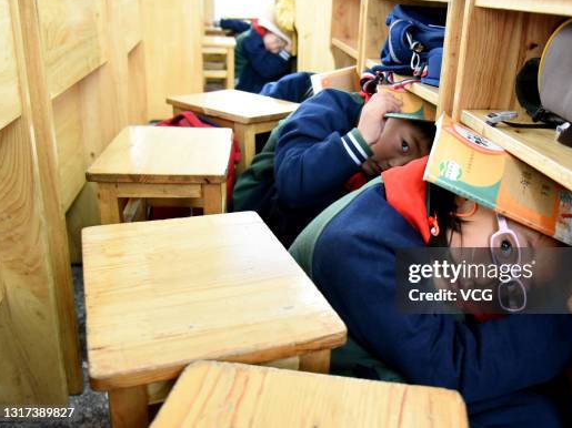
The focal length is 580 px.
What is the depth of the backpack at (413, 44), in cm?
150.7
